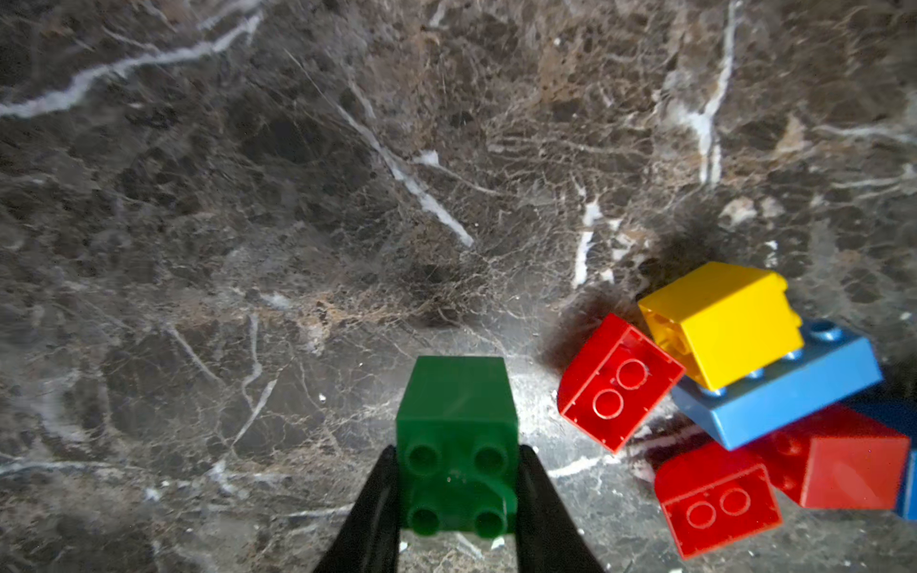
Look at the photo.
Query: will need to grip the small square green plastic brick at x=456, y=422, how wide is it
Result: 30 mm.
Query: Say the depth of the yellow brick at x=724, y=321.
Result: 124 mm.
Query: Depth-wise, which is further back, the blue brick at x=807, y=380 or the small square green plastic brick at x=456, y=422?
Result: The blue brick.
